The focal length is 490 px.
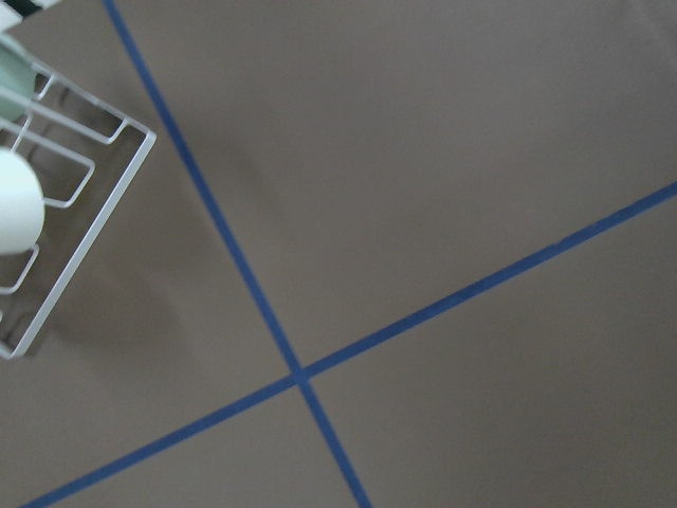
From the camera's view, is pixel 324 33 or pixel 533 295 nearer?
pixel 533 295

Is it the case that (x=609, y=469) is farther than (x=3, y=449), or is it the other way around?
(x=3, y=449)

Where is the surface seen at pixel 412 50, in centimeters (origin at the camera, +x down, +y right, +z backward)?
(-17.2, 6.1, -40.9)

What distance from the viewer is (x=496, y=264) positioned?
1.283 feet

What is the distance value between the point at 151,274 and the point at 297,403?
0.530ft

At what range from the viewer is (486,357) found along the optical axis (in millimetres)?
386

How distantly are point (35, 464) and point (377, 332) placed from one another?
30.5 cm

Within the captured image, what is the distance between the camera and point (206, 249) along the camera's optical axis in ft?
1.343

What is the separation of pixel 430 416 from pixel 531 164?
21.6 cm

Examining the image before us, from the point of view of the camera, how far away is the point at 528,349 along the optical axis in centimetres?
38.5

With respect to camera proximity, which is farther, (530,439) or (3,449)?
(3,449)

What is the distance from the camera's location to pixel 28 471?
0.408 m

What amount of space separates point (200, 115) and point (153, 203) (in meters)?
0.084

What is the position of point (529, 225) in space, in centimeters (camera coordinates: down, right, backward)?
(-2.5, 15.1, -39.1)

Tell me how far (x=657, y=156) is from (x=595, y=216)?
0.226 ft

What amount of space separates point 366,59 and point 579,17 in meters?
0.176

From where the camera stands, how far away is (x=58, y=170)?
423mm

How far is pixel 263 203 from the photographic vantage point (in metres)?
0.408

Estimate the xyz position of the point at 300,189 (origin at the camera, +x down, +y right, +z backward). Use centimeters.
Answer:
(-5.5, -3.1, -40.7)

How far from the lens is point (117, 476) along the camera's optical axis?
40.2cm

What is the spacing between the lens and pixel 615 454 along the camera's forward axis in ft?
1.228
